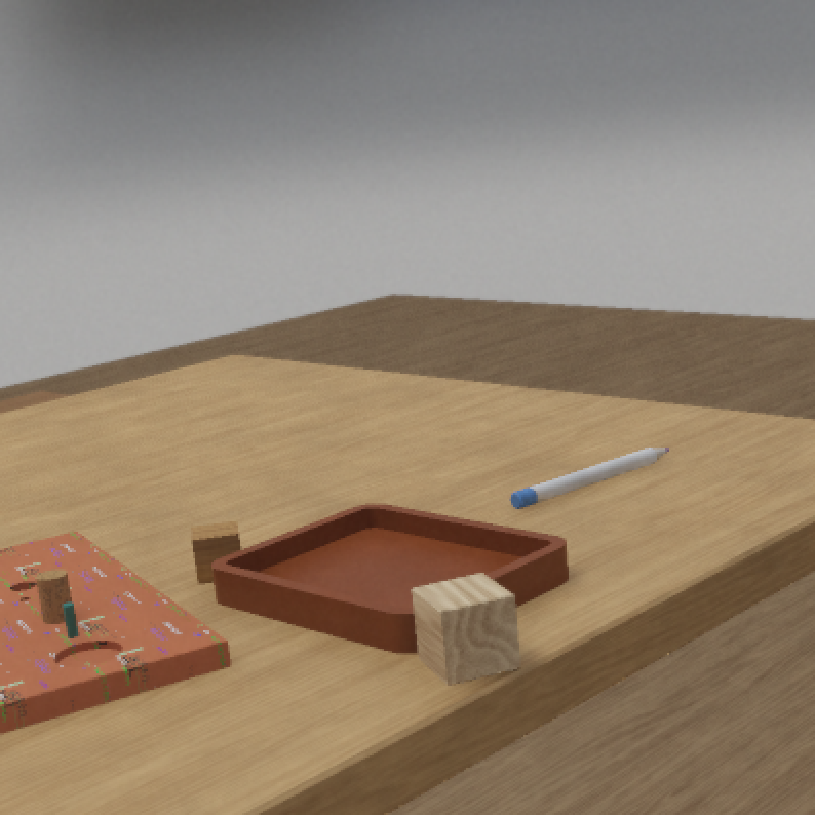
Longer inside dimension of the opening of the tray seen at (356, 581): 13 centimetres
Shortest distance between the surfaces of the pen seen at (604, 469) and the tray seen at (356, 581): 7 centimetres
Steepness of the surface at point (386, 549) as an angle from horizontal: 0°
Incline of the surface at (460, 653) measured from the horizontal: 90°
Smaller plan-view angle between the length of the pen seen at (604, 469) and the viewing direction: 53°
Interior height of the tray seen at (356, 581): 1 centimetre
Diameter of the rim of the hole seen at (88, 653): 3 centimetres
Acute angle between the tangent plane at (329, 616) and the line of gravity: 0°
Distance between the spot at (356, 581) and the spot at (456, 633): 12 centimetres
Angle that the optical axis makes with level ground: 13°
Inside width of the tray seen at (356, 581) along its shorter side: 10 centimetres
